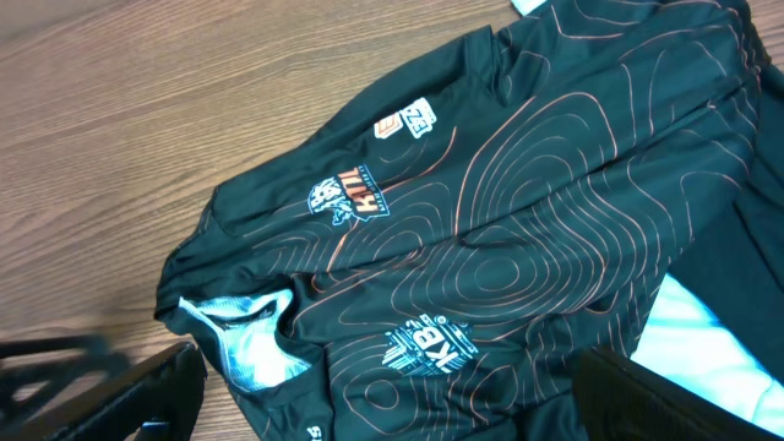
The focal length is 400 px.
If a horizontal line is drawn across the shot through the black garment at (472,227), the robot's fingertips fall below it.
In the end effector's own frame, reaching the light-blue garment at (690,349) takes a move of 20.5 cm to the right, 12.2 cm down and 13.7 cm forward.
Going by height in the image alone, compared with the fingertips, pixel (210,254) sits higher.
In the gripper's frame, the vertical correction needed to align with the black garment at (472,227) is 6.8 cm down.
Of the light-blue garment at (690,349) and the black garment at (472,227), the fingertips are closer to the black garment.
